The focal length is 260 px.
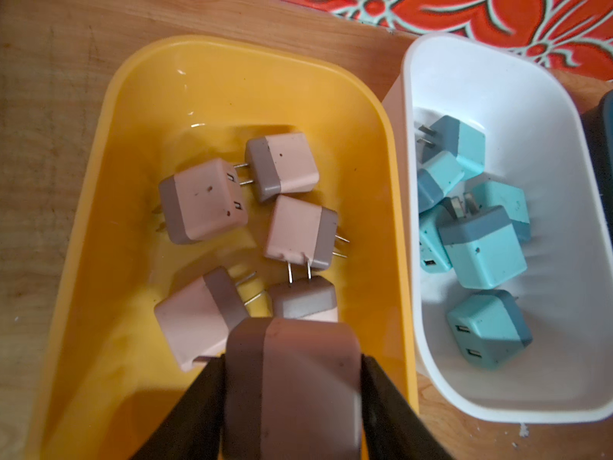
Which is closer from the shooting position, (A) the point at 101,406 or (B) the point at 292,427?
(B) the point at 292,427

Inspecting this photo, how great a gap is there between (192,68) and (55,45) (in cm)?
12.9

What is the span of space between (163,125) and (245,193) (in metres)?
0.071

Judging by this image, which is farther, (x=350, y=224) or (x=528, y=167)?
(x=528, y=167)

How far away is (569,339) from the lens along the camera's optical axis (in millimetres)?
203

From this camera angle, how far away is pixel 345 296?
0.637 feet

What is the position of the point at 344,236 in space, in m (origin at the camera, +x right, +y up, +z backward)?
(0.028, -0.004, -0.202)

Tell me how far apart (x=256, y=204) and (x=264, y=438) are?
0.474ft

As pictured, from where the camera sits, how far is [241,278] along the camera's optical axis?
0.182 metres

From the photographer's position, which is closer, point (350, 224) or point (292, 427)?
point (292, 427)

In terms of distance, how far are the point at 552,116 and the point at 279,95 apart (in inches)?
9.23

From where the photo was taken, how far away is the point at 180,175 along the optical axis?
15.3cm

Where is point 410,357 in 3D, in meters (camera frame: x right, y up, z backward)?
(0.052, -0.060, -0.137)

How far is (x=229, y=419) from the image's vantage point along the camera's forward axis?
74 millimetres

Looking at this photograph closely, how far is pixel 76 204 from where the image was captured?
163 mm

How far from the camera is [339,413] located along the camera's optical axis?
0.242ft

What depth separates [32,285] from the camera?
0.148m
